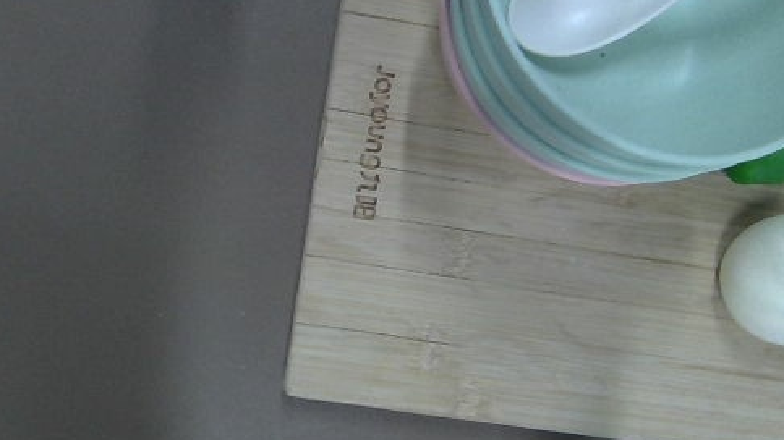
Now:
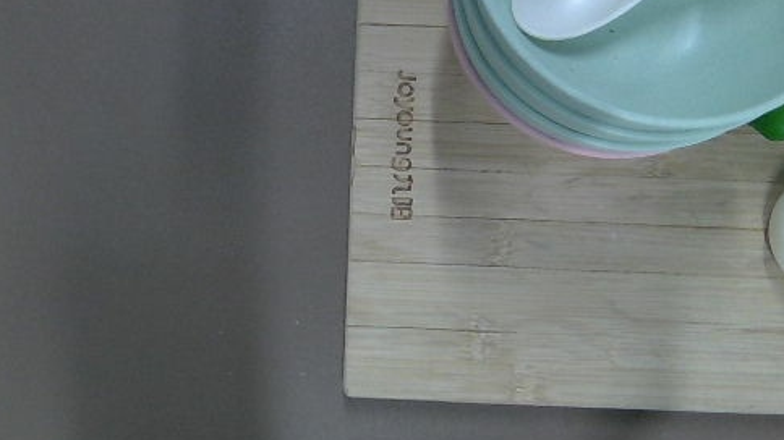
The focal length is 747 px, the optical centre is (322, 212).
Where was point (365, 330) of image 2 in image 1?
[313, 329]
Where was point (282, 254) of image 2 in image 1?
[235, 242]
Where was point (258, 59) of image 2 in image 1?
[232, 33]
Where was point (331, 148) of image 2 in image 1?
[298, 136]
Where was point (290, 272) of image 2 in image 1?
[242, 261]
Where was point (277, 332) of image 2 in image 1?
[221, 322]
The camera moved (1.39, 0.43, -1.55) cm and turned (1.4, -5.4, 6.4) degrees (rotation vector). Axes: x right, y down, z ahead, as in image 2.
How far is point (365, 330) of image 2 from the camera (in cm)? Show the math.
Same point in image 1: (313, 329)
Lens distortion: small
Corrected for the turn = (313, 329) rotated by (-1.4, 5.4, -6.4) degrees = (398, 345)
Disparity in x = 398 - 365 = 33 px
Pixels from centre = 398 - 322 = 76 px
Depth = (focal length * move right - pixels from centre * move ahead) / disparity = (747 * 1.39 - 76 * (-1.55)) / 33 = (1038.33 - (-117.8)) / 33 = 1156.13 / 33 = 35.0 cm
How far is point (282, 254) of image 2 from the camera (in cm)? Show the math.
Same point in image 1: (235, 242)
Lens distortion: small
Corrected for the turn = (235, 242) rotated by (-1.4, 5.4, -6.4) degrees = (310, 266)
Disparity in x = 310 - 282 = 28 px
Pixels from centre = 310 - 322 = -12 px
Depth = (focal length * move right - pixels from centre * move ahead) / disparity = (747 * 1.39 - (-12) * (-1.55)) / 28 = (1038.33 - 18.6) / 28 = 1019.73 / 28 = 36.4 cm
